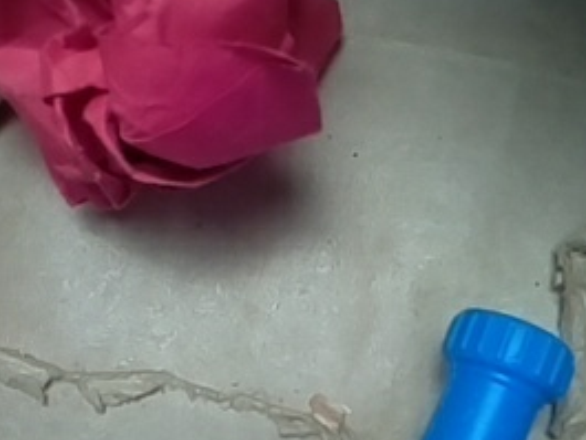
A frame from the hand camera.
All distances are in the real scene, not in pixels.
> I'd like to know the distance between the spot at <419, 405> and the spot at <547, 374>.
Looks like 22 mm.
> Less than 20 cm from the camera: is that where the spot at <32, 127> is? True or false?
True
